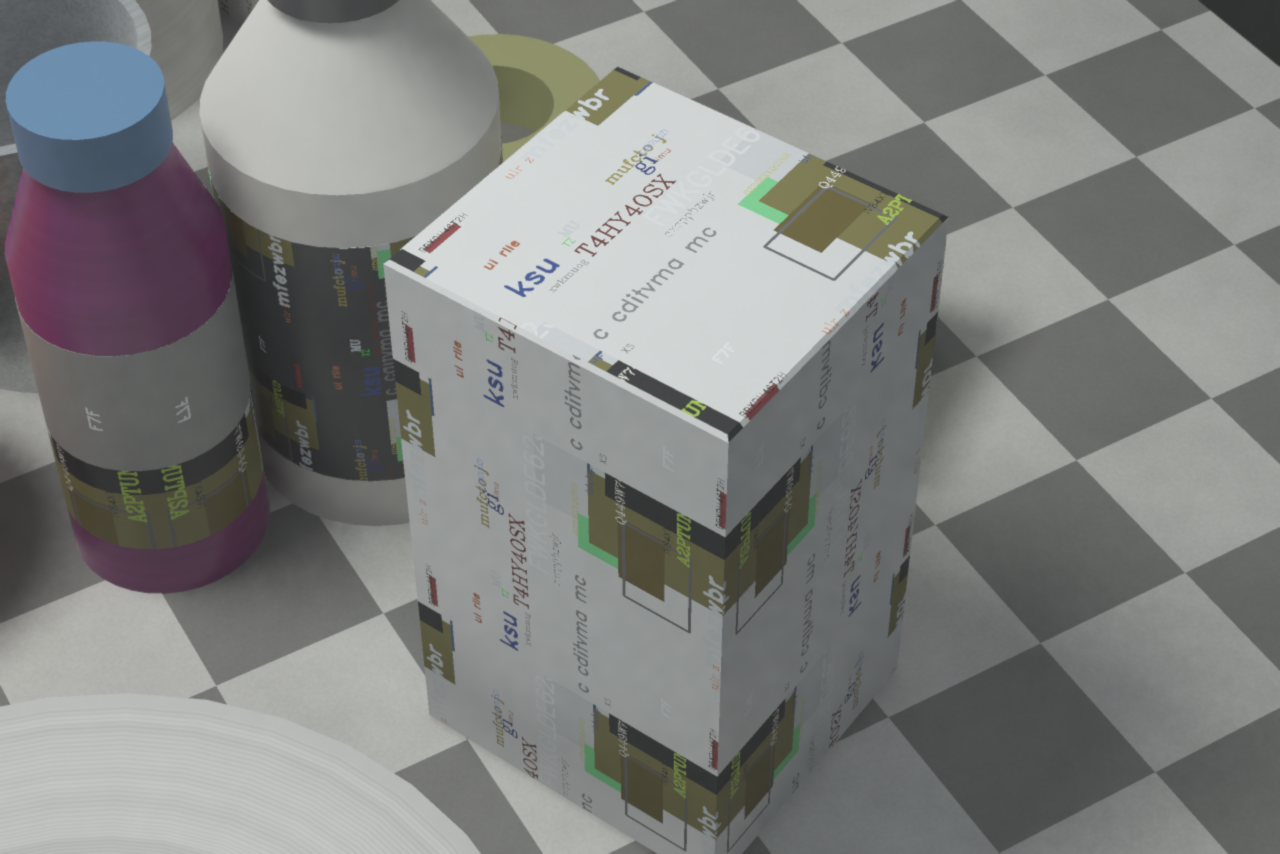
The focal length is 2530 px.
Q: Before the grasp: does the bottle seen at <132, 325> fit within a 8.3 cm grip aperture? Write 1 for yes and 0 for no.
A: 1
